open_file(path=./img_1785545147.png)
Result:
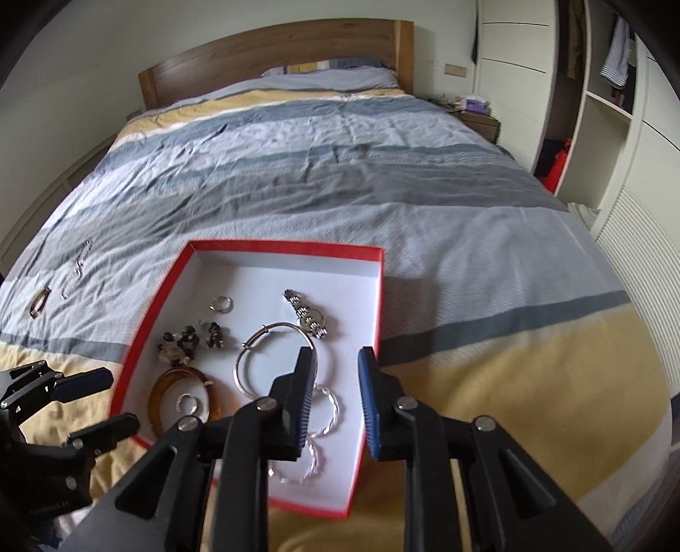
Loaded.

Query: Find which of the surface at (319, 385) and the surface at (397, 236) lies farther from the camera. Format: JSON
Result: {"answer": "surface at (397, 236)"}
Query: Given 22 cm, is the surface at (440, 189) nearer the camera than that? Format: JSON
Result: {"answer": false}
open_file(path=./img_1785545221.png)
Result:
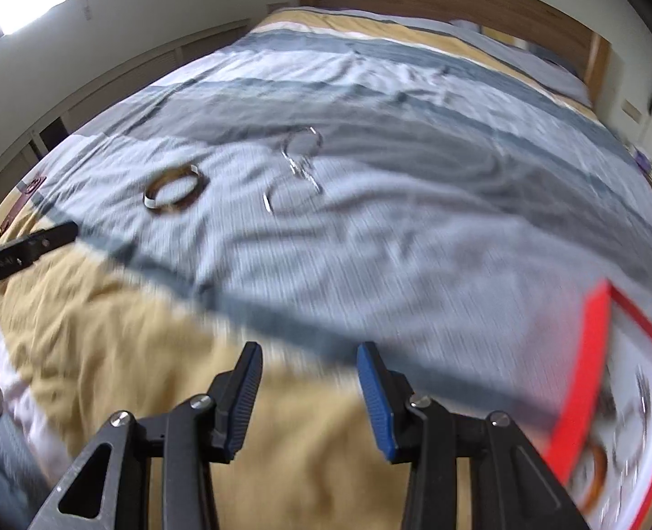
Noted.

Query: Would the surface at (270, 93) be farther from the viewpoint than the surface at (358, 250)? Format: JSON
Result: {"answer": true}
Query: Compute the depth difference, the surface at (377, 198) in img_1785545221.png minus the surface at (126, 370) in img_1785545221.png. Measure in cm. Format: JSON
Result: {"answer_cm": 9.8}
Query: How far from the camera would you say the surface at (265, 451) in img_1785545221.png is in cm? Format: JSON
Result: {"answer_cm": 13.1}
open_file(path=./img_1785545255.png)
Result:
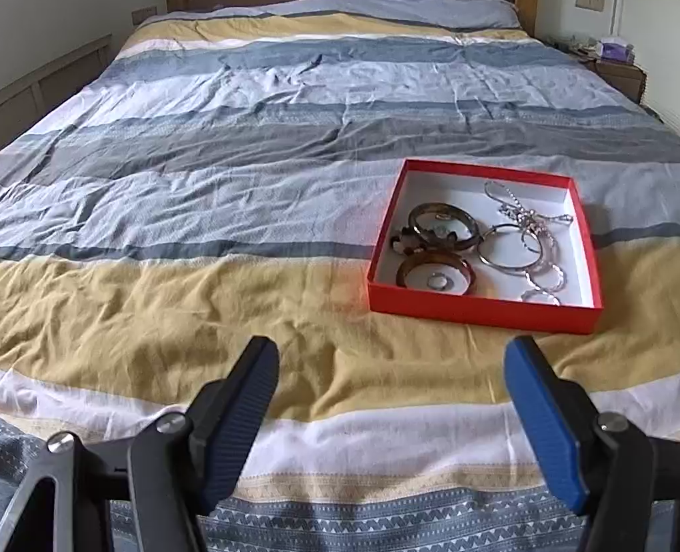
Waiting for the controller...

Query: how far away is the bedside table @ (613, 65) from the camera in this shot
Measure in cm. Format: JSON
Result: {"answer_cm": 136.2}
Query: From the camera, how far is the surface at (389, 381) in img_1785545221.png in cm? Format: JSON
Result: {"answer_cm": 9.3}
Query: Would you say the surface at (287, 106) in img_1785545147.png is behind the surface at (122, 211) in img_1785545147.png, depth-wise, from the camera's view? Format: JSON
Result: {"answer": true}
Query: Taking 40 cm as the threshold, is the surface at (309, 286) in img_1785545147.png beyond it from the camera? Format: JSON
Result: {"answer": false}
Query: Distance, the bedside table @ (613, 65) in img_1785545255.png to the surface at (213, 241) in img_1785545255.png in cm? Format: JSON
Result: {"answer_cm": 188.0}
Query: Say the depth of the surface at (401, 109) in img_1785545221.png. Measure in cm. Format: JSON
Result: {"answer_cm": 38.1}
